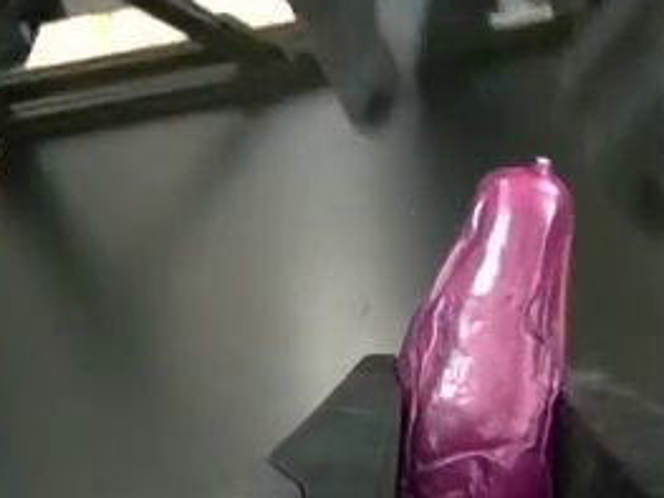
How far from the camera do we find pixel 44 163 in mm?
637

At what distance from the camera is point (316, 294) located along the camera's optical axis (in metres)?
0.482

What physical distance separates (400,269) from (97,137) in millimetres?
291

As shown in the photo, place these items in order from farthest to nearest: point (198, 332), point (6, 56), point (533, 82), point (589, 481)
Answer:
point (6, 56), point (533, 82), point (198, 332), point (589, 481)

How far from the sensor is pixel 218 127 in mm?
629

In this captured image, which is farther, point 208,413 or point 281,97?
point 281,97

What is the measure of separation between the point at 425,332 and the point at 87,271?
1.552 feet

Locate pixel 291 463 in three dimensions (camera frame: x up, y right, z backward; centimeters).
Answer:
(-1.9, -0.3, -7.5)

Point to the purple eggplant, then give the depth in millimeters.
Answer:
(480, 398), 87 millimeters

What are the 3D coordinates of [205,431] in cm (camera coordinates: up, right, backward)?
(-9.3, -6.3, -42.8)

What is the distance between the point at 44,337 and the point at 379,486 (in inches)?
18.13

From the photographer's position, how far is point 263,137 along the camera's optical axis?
0.609 meters

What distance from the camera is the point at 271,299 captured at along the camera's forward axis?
48.7 cm

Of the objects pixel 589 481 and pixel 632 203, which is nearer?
pixel 589 481

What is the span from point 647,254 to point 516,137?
0.453ft

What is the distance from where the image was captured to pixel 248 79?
645 mm

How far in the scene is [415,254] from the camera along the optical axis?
19.33 inches

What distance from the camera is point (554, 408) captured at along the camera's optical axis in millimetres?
92
